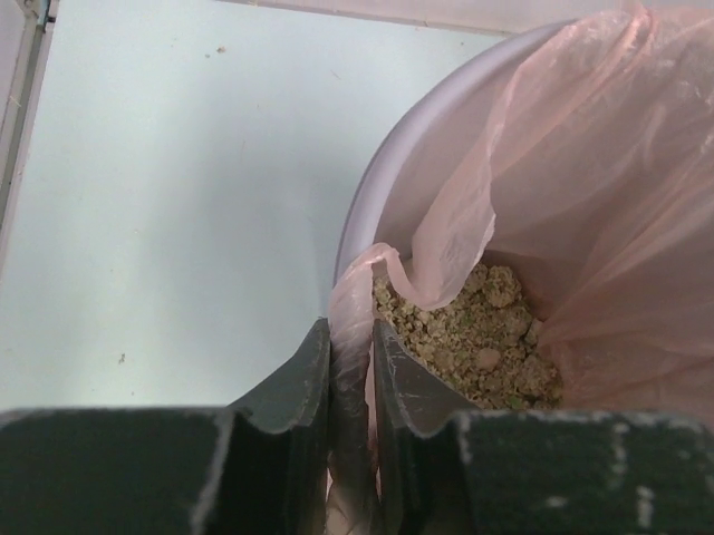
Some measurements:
Query: Which is closer to where the photo was taken from, the pink bag liner seen at (581, 167) or the surface at (349, 390)?
Result: the surface at (349, 390)
Query: How far back from the lens is the surface at (73, 155)? Answer in centimetres.
Result: 37.6 cm
Query: Please report the distance between the lens and the surface at (640, 237). Answer in centimetres.
Result: 21.1 cm
Query: Is it the surface at (171, 326) or the surface at (339, 435) that's farther from the camera?
Result: the surface at (171, 326)
Query: How far from the pink bag liner seen at (581, 167) is the surface at (171, 326)? Answer in centimetres.
Result: 30.7 cm
Query: The surface at (330, 132) is how far from the camera? Answer in centimetres.
Result: 41.2 cm
Query: How far is the surface at (339, 435) away from the surface at (640, 237)? Answer in centimetres.
Result: 18.5 cm
